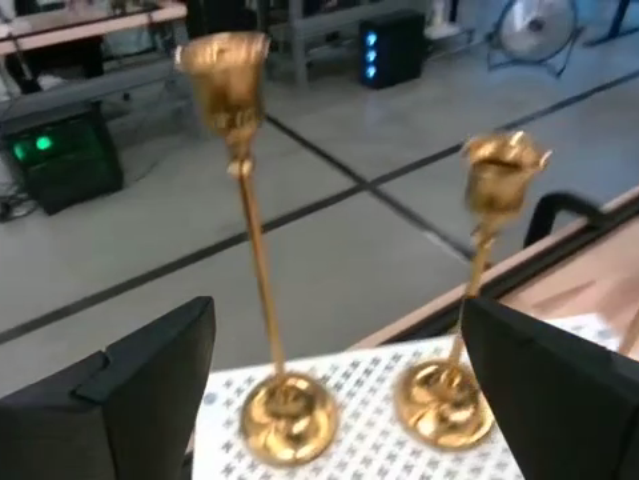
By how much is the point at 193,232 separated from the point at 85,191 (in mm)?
823

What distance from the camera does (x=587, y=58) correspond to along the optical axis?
13.035ft

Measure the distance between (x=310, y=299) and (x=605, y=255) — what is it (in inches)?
49.34

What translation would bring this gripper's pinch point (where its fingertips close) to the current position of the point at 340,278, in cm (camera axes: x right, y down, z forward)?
(8.2, 14.6, 177.8)

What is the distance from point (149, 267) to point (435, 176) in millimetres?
1639

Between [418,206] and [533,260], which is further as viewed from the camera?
[418,206]

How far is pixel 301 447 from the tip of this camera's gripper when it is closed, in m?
0.212

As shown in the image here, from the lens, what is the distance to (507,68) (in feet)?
12.720

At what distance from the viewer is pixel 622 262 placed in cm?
63.4

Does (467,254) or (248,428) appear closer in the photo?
(248,428)

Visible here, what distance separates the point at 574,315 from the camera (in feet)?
1.832

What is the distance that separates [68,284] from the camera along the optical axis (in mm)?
1967

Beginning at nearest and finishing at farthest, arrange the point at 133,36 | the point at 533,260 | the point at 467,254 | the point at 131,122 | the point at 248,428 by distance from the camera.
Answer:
the point at 248,428 < the point at 533,260 < the point at 467,254 < the point at 133,36 < the point at 131,122

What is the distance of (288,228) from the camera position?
2.190 m

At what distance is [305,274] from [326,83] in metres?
2.430

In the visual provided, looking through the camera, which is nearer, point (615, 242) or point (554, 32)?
point (615, 242)

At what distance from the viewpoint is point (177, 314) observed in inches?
3.65

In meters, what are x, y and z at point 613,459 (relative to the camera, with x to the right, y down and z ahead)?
(0.043, 0.032, 0.064)

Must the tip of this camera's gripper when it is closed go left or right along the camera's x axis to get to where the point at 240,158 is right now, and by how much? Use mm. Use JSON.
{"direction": "left", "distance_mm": 38}

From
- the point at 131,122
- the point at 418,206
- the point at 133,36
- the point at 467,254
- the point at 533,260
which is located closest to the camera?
the point at 533,260

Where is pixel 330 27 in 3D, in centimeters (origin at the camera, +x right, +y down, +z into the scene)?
(8.4, -163.7, 333.1)

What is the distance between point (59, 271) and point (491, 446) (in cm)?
223.1

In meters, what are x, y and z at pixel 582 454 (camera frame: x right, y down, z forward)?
(0.042, 0.034, 0.069)

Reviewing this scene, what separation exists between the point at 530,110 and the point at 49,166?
3176 millimetres

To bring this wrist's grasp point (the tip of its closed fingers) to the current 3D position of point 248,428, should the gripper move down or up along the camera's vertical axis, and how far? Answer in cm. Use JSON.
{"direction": "down", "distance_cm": 11.2}

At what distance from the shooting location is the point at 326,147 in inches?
112.29

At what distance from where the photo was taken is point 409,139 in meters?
2.896
